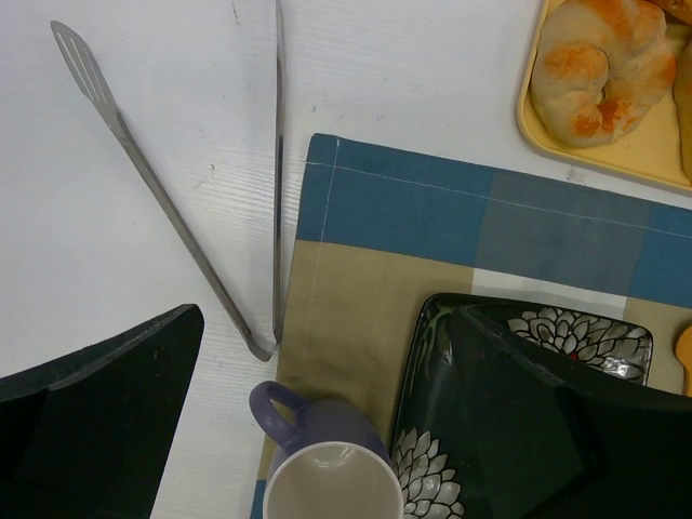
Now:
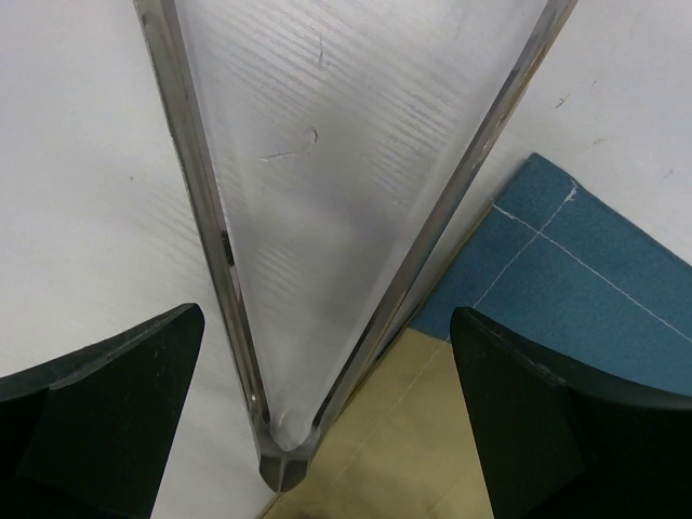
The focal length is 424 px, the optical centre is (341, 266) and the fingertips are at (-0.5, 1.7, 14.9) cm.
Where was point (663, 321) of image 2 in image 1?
[422, 184]
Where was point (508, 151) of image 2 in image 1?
[301, 137]
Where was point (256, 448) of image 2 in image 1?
[257, 358]
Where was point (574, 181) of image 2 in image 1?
[337, 136]
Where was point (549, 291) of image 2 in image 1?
[359, 193]
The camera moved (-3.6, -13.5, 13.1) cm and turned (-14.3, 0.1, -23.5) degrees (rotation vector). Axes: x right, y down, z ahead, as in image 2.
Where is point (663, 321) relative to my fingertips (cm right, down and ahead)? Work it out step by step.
Match in image 1: (422, 184)
Lens distortion: small
Without the rotation = (422, 184) rotated by (14.3, -0.1, 23.5) degrees = (477, 113)
Shift in y = 113 - 321 = -208 px
Pixels from centre = 113 - 266 = -153 px
Depth = (focal length × move down - pixels from centre × move ahead) / shift = (424 × (-13.5) - (-153) × 13.1) / (-208) = (-5724 - (-2004.3)) / (-208) = -3719.7 / (-208) = 17.9 cm
Right of the camera ≈ 13.8 cm
Down from the camera ≈ 2.4 cm
From the fingertips = (right, down, depth) - fingertips = (13.8, 2.4, 17.9) - (-0.5, 1.7, 14.9) = (14.3, 0.7, 3.0) cm
Between the fingers? no
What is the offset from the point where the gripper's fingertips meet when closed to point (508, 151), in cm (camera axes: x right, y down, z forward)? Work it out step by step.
Match in image 1: (301, 137)
Lens distortion: small
Without the rotation = (301, 137) rotated by (14.3, -0.1, 23.5) degrees = (380, 6)
Shift in y = 6 - 151 = -145 px
Pixels from centre = 6 - 266 = -260 px
Depth = (focal length × move down - pixels from centre × move ahead) / shift = (424 × (-13.5) - (-260) × 13.1) / (-145) = (-5724 - (-3406)) / (-145) = -2318 / (-145) = 16.0 cm
Right of the camera = (x - centre x) × depth / focal length = (508 - 341) × 16.0 / 424 = 6.3 cm
Down from the camera = (y - centre y) × depth / focal length = (151 - 266) × 16.0 / 424 = -4.3 cm
From the fingertips = (right, down, depth) - fingertips = (6.3, -4.3, 16.0) - (-0.5, 1.7, 14.9) = (6.8, -6.0, 1.1) cm
Between the fingers? no
